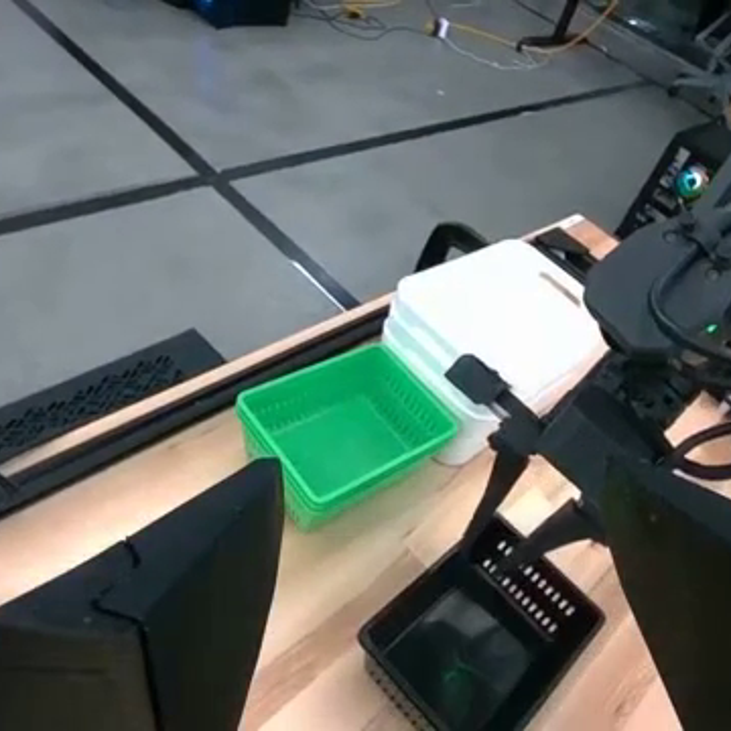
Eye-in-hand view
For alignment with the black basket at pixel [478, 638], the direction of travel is right.
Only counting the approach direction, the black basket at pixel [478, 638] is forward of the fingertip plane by 30 centimetres.
